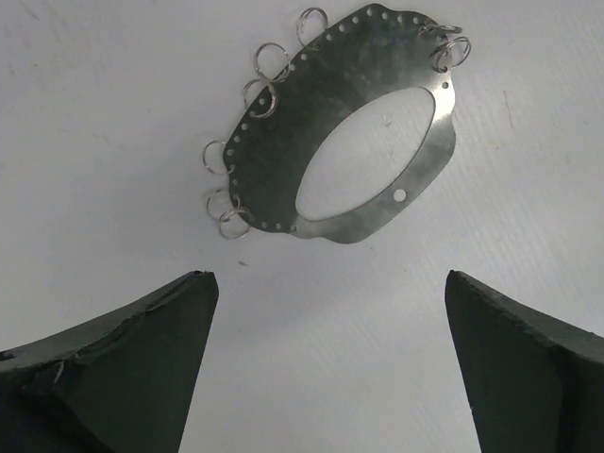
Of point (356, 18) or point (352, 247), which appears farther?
point (352, 247)

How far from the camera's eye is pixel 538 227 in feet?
0.86

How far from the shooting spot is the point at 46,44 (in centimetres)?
27.5

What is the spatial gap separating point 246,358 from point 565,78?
0.29 m

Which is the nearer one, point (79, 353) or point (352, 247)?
point (79, 353)

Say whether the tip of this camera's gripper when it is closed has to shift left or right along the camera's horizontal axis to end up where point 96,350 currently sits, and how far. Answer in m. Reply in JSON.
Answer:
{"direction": "left", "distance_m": 0.049}

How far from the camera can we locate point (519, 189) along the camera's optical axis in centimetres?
25.9

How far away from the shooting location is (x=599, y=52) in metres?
0.24

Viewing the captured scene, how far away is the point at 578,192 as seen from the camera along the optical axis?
0.26 metres

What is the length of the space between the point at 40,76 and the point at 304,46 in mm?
175

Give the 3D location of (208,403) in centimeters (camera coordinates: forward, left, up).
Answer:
(31.7, 7.1, -13.5)

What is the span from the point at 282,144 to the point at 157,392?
7.59 inches

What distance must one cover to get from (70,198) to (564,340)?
1.004 ft

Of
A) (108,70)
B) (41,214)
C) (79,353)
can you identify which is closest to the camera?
(79,353)

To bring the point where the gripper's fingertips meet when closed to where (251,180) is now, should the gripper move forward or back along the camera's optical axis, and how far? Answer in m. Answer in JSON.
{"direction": "forward", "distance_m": 0.128}

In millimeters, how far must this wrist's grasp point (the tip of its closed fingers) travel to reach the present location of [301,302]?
148

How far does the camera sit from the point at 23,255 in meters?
0.31

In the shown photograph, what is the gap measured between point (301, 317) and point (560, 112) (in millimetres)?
219

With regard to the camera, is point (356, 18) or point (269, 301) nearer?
point (356, 18)

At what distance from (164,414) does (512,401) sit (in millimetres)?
86

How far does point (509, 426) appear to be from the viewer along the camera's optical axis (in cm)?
9.0

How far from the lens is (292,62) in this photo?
259mm

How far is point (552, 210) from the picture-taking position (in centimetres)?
25.9

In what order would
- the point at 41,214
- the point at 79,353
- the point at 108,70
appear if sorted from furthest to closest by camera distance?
the point at 41,214, the point at 108,70, the point at 79,353

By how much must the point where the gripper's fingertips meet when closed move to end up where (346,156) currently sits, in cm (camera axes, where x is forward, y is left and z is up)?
(11.8, -2.0, 6.5)

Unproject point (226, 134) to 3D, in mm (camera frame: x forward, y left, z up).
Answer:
(273, 49, 60)

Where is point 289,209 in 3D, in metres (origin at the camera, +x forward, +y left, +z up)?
(0.279, 0.008, 0.011)
